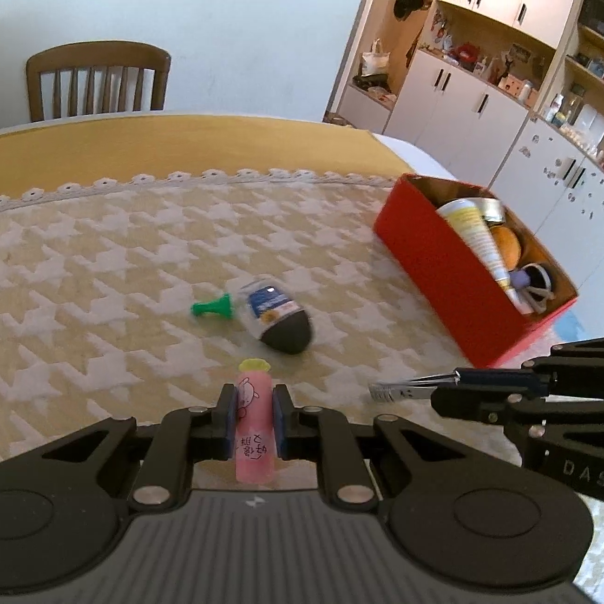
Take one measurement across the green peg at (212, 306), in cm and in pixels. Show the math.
Physical size ≈ 2.5 cm
Edge pixels: (191, 306), (232, 306)
Apparent size = 232 - 191 = 41 px
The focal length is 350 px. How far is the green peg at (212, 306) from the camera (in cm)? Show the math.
Distance = focal length * physical size / apparent size = 350 * 2.5 / 41 = 21.3 cm
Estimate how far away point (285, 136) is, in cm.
42.1
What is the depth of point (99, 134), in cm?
34.5
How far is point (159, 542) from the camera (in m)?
0.046
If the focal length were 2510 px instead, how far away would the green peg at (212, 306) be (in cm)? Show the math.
Distance = focal length * physical size / apparent size = 2510 * 2.5 / 41 = 153.0 cm
